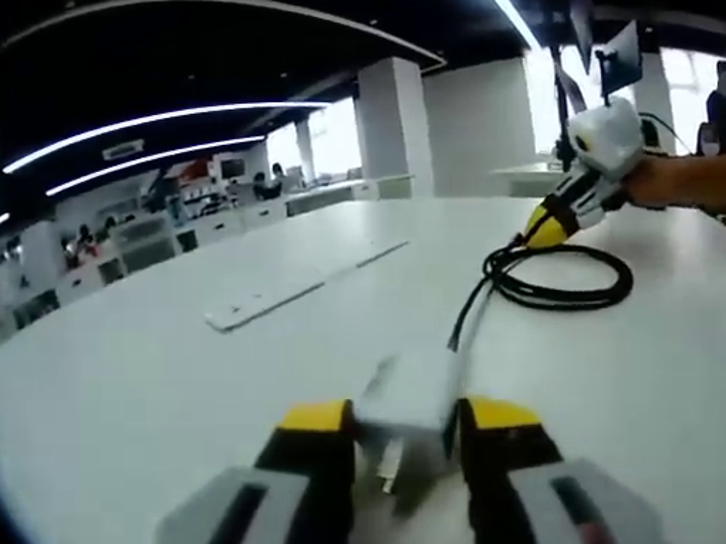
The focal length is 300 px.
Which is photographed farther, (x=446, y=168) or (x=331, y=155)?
(x=331, y=155)

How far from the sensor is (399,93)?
388.3 cm

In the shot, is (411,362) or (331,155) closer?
(411,362)

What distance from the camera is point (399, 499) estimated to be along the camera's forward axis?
0.09 meters

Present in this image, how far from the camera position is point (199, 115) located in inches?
173.29

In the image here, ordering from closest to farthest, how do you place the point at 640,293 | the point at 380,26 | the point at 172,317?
1. the point at 640,293
2. the point at 172,317
3. the point at 380,26

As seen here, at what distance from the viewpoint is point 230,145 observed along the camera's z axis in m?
6.03

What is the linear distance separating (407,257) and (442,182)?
17.619 ft

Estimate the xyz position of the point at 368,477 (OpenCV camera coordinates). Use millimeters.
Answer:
(-1, 87, 104)

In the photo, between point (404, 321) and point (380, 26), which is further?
point (380, 26)

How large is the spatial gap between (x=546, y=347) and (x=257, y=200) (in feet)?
11.29

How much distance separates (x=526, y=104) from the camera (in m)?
3.68

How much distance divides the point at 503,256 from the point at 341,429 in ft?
0.91

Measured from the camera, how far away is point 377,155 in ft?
14.85

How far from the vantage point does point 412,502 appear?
0.09 metres

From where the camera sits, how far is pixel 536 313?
0.650 feet

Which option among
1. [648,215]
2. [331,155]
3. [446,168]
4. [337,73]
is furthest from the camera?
[331,155]

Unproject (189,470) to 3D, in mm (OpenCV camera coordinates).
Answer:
(-95, 104, 111)

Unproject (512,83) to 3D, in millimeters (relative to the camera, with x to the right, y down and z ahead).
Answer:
(2323, -3083, 3683)

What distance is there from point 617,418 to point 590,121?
0.895 ft

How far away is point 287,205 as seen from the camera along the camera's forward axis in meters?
2.64

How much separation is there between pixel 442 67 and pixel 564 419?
5.87 meters

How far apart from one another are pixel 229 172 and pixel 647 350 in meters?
5.89
